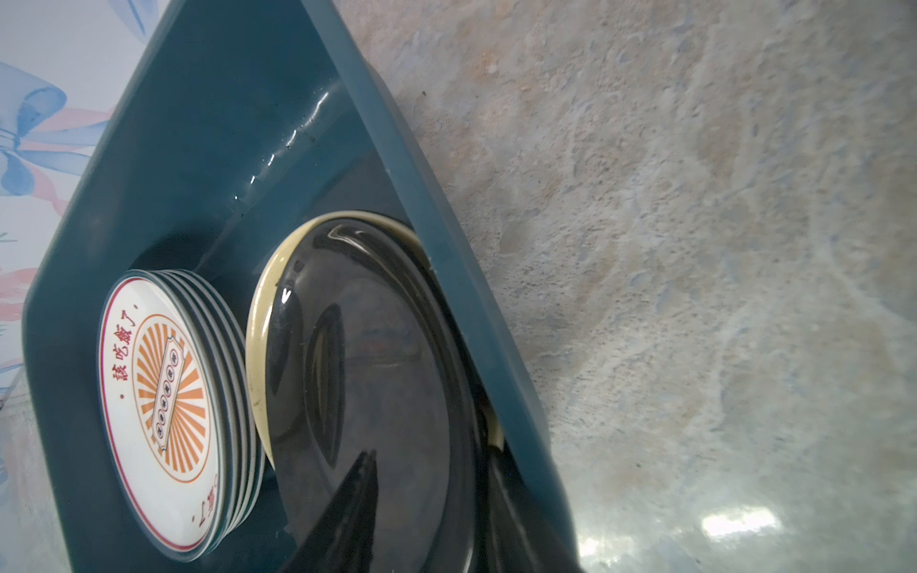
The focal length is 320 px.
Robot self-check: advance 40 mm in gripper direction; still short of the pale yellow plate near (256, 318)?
Yes
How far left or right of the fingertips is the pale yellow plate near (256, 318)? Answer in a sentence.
The left/right displacement of the pale yellow plate near (256, 318) relative to the tool tip is 86 mm left.
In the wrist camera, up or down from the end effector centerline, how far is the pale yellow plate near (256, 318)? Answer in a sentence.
In the gripper frame, the pale yellow plate near (256, 318)'s up/down displacement from the approach line is 8 mm up.
